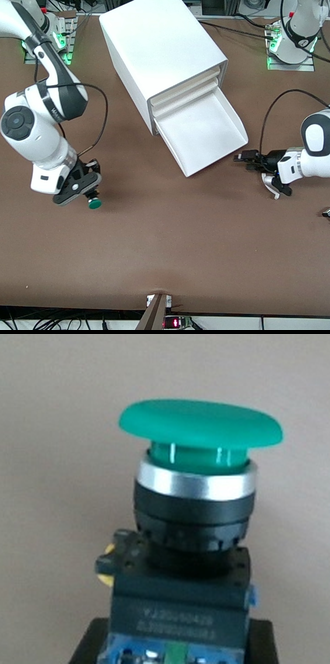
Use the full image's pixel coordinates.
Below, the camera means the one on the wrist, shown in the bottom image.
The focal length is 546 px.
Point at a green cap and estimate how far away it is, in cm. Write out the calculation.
Pixel: (198, 423)
Opposite edges: (133, 433), (280, 441)
Size in the image = √((280 − 133)² + (441 − 433)²) = 147 px
True size ≈ 3.4 cm
Distance = focal length × true size ÷ size in the image = 546 × 3.4 ÷ 147 = 12.6 cm
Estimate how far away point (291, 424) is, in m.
0.333
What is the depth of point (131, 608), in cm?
12.8
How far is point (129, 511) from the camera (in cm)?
33.7
